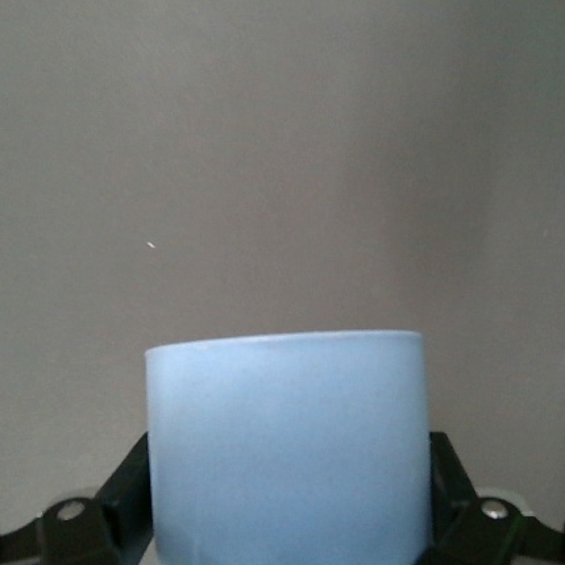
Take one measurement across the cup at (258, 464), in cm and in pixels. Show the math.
Real size ~ 6.6 cm
Edge pixels: (151, 469), (429, 458)
Size in the image = sqrt((429 - 151)**2 + (469 - 458)**2) = 278 px
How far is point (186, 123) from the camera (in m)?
0.374
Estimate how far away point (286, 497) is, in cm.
10.5
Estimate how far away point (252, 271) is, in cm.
38.3
